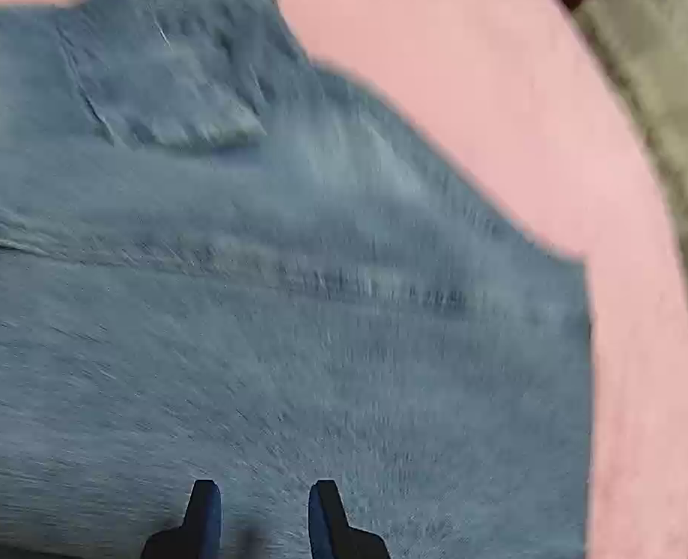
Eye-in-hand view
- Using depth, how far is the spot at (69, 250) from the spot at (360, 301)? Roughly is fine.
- 12 cm.
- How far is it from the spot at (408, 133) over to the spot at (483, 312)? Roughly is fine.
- 11 cm.
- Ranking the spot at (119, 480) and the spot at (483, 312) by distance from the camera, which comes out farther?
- The spot at (483, 312).
